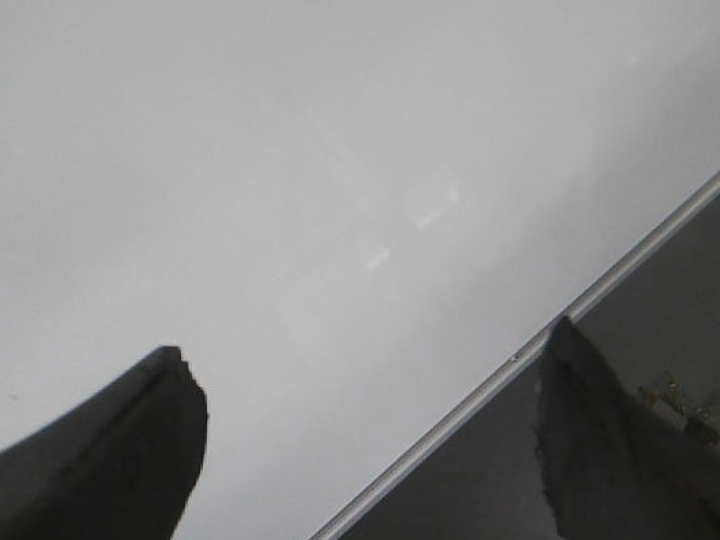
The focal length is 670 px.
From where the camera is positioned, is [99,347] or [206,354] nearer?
[99,347]

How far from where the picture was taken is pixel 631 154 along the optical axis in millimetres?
463

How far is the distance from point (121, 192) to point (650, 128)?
0.35m

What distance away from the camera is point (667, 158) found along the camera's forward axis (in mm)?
480

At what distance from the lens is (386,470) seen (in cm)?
48.0

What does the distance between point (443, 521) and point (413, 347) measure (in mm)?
781

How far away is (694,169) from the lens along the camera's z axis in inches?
19.60

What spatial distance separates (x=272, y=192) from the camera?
35.9 centimetres

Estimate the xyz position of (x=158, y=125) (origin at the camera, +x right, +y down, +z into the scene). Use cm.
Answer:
(-9.6, -6.9, 32.1)

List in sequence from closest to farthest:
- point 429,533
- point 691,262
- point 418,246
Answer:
1. point 418,246
2. point 429,533
3. point 691,262

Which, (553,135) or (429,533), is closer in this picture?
(553,135)

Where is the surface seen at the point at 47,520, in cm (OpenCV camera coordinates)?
(-3.2, 2.6, 7.1)

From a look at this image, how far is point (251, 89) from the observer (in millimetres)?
334

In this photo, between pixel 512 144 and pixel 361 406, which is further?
pixel 361 406

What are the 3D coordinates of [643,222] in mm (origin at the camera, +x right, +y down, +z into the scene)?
(210, -35, 496)

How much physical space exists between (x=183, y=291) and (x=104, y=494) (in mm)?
282

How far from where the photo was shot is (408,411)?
467mm

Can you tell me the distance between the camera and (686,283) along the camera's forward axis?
120.9 cm

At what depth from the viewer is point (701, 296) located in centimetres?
119.6

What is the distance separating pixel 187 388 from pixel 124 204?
9.46 inches

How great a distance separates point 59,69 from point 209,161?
0.08 m

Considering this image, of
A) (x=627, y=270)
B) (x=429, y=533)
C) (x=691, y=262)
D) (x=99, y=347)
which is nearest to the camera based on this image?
(x=99, y=347)

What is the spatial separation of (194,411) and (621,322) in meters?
1.20
